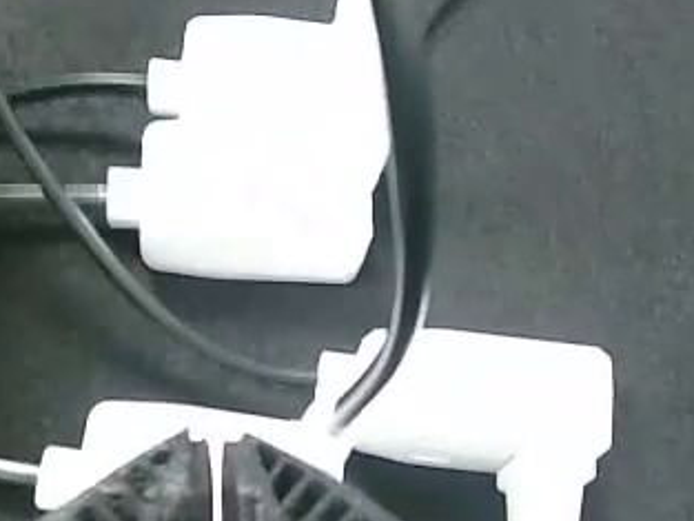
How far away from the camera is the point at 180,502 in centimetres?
11.6

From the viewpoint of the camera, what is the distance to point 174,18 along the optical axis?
0.26 m

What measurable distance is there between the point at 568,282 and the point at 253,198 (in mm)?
79

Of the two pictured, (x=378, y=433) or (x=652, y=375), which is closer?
(x=378, y=433)

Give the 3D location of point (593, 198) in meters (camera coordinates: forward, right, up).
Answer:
(0.251, 0.060, 0.015)

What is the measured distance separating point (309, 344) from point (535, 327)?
53 millimetres

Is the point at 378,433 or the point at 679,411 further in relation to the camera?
the point at 679,411

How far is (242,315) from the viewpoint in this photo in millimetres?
218

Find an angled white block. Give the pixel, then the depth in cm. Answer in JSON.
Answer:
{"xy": [486, 397], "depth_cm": 19.2}

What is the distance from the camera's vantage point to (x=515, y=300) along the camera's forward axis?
23.3 cm

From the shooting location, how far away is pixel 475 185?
0.25 meters

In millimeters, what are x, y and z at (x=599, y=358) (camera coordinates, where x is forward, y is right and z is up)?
(200, 49, -19)

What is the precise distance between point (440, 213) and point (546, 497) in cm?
7.6

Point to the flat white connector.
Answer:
(143,440)

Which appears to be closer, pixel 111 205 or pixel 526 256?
pixel 111 205

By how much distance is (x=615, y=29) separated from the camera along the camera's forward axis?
281mm

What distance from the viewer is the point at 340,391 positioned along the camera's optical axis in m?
0.19

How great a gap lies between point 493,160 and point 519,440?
0.272ft

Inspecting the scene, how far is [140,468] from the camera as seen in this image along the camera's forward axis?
0.394 feet
